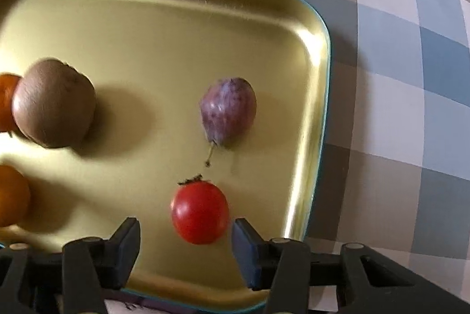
Would the horizontal pixel coordinate of the centre be smaller than that of the kiwi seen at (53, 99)?
1: yes 2: no
-> 2: no
On the horizontal interval spanning the centers of the tomato seen at (200, 207) and the kiwi, which end, left or right, is the tomato seen at (200, 207) at?
1: left 2: right
-> 2: right
